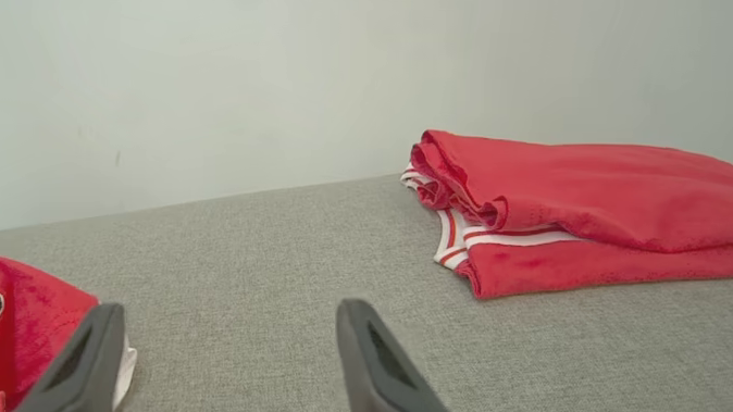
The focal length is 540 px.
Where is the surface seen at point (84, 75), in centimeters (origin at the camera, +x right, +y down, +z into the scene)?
(-29.8, -14.3, 54.7)

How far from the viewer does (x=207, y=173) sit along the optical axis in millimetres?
610

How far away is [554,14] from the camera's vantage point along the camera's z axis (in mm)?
634

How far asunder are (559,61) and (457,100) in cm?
11.1

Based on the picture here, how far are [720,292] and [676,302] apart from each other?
1.06 inches

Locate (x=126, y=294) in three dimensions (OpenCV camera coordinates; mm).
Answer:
(-140, 49, 291)

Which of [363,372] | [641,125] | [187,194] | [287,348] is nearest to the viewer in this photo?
[363,372]

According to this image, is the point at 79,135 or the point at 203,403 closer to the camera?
the point at 203,403

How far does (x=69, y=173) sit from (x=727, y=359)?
602 millimetres

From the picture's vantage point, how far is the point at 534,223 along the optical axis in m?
0.302

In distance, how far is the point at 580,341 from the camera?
25.8 centimetres

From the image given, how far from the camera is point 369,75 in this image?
61.3 centimetres

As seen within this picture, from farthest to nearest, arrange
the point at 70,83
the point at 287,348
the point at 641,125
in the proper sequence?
the point at 641,125
the point at 70,83
the point at 287,348

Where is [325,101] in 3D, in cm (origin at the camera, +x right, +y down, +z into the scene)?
(-4.7, -11.3, 61.2)

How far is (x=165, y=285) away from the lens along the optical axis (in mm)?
298

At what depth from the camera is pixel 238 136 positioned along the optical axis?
605 millimetres

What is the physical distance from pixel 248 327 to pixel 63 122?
0.433 meters

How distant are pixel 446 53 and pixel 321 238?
34.3 centimetres

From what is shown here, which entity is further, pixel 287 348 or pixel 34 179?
pixel 34 179

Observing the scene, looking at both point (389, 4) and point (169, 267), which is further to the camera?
point (389, 4)

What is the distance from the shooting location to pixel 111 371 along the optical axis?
86 millimetres

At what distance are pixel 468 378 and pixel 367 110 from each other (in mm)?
433

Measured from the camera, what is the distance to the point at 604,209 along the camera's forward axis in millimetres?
324
